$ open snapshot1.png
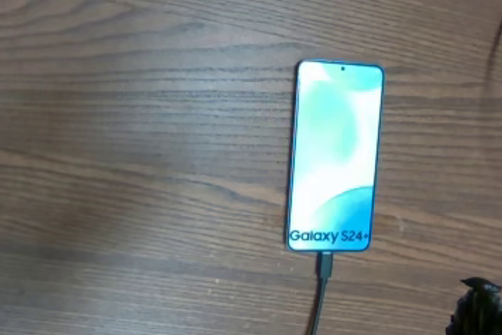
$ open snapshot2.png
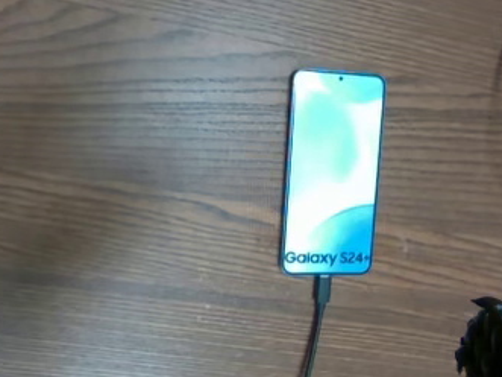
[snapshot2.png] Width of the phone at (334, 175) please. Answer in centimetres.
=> 7.4 cm
